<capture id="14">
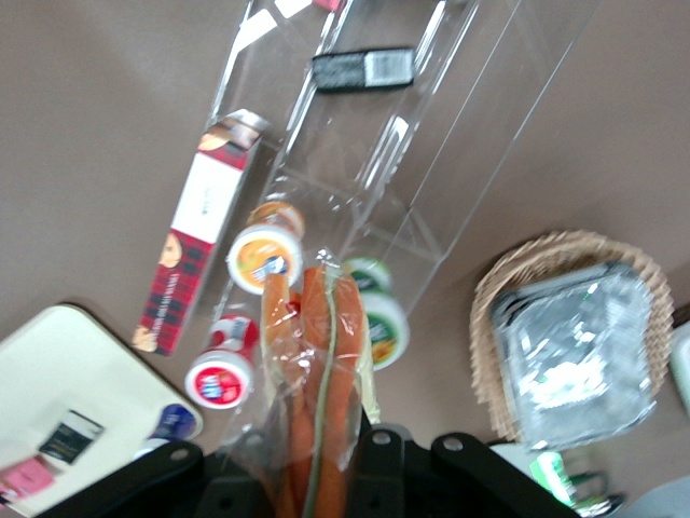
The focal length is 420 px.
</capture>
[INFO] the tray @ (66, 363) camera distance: 563mm
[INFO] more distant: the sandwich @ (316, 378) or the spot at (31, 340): the spot at (31, 340)
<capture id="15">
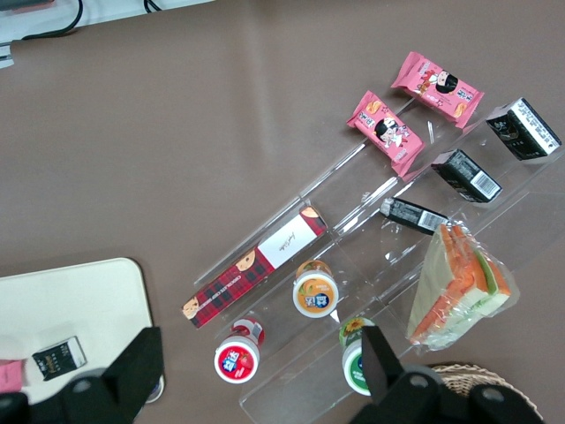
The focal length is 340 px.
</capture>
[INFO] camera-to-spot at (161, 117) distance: 579mm
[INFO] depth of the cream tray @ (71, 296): 610mm
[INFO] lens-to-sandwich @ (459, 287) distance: 323mm
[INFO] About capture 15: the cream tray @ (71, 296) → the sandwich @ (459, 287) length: 630mm
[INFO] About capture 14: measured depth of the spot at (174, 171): 461mm
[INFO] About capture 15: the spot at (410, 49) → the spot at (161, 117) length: 425mm
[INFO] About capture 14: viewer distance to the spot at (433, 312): 546mm
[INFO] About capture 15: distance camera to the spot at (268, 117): 565mm
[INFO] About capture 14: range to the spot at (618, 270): 437mm
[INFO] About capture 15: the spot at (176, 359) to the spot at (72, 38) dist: 591mm
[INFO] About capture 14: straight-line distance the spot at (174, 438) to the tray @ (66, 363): 182mm
